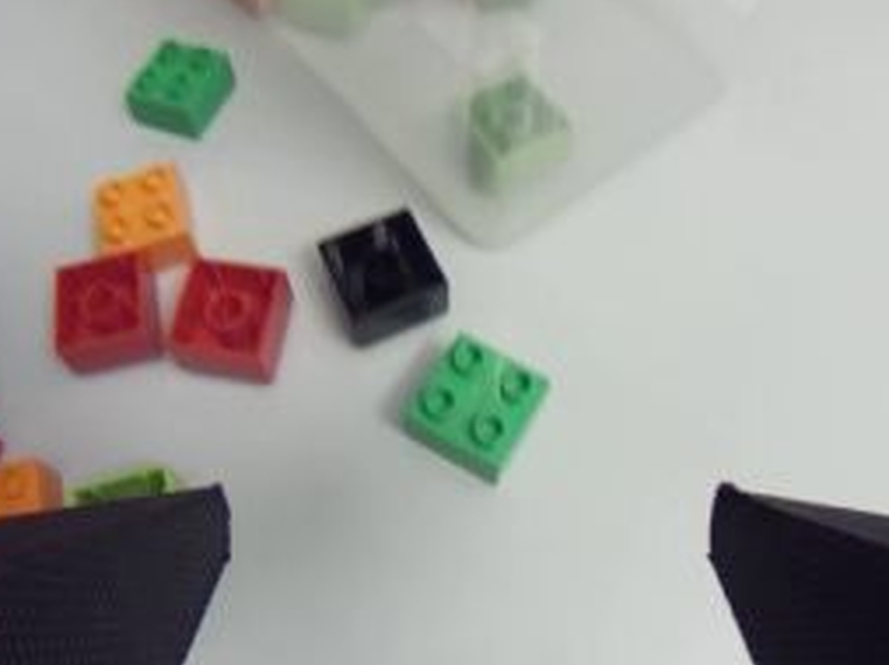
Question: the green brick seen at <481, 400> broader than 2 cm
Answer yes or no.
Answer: yes

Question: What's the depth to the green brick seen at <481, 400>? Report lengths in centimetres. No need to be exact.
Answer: 23

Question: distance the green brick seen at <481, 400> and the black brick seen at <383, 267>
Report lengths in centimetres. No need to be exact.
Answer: 5

